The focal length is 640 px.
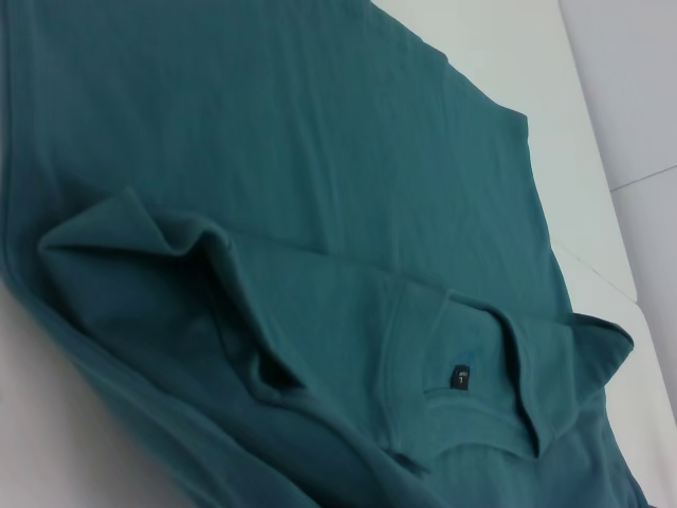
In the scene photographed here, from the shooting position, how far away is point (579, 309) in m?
0.639

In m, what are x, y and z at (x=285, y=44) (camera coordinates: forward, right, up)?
(0.373, -0.027, 0.123)

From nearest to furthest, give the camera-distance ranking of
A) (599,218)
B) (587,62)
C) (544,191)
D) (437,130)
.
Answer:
(437,130) < (544,191) < (599,218) < (587,62)

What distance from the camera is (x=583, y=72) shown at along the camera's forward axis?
1005 millimetres

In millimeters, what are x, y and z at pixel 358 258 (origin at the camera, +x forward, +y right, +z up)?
(358, 15, 0)

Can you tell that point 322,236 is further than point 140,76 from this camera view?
Yes

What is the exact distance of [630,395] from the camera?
68.0cm

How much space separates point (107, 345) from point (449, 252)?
0.918 ft

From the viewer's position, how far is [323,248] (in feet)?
1.103

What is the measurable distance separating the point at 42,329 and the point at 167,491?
0.227ft

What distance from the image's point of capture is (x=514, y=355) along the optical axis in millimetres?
454

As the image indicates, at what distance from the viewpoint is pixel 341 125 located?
0.393 metres

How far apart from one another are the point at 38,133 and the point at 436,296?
0.251m

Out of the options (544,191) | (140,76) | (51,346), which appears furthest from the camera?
(544,191)

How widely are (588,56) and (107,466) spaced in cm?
100.0

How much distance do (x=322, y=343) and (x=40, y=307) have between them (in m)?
0.138

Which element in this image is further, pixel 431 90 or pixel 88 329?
pixel 431 90

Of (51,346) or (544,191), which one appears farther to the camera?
(544,191)

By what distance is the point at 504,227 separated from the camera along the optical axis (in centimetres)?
54.8

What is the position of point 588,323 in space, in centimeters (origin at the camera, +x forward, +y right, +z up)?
(57.8, 22.8, -5.8)

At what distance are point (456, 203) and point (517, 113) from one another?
235 mm

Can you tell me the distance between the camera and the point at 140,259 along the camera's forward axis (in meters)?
0.241

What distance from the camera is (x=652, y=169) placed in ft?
2.964
